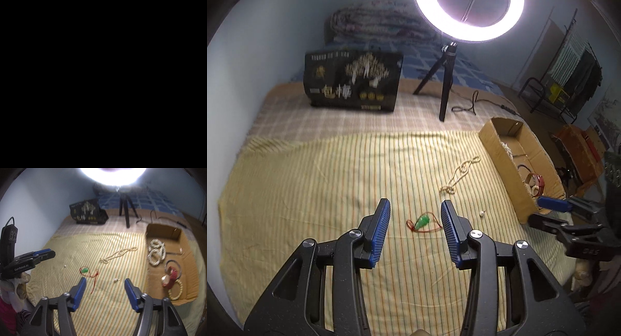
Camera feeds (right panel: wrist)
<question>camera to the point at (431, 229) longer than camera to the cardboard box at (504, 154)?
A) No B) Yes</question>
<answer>A</answer>
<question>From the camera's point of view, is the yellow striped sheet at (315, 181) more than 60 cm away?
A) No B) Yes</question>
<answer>A</answer>
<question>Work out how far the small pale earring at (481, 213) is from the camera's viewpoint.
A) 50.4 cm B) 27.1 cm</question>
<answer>B</answer>
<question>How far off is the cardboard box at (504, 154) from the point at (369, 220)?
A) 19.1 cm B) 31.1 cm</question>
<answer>B</answer>
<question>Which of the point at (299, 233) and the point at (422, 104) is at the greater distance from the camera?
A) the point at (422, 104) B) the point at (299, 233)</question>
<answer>A</answer>
